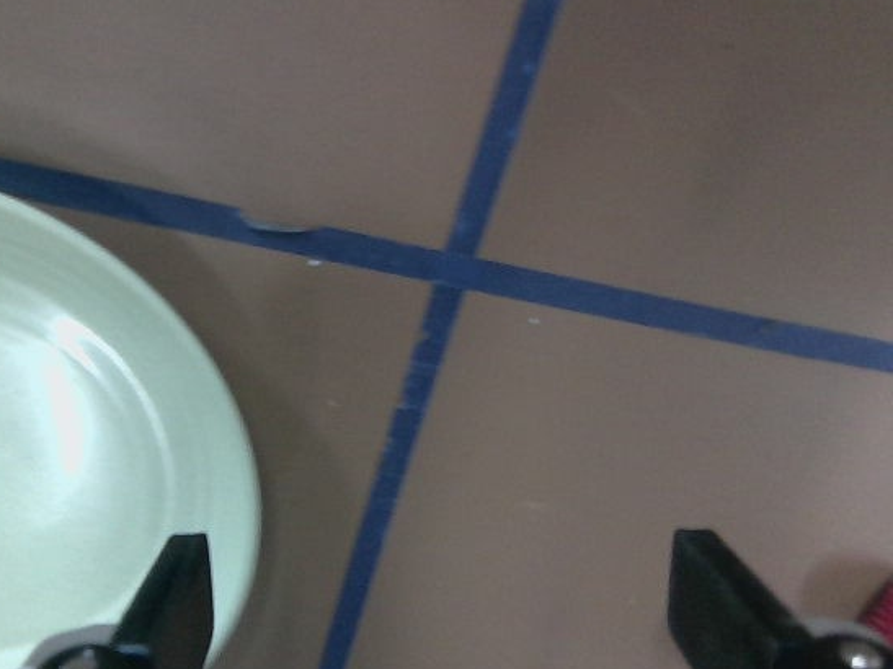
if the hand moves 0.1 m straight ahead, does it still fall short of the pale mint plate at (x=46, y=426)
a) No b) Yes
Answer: a) No
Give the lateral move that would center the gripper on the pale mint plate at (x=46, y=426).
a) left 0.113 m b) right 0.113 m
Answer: a) left 0.113 m
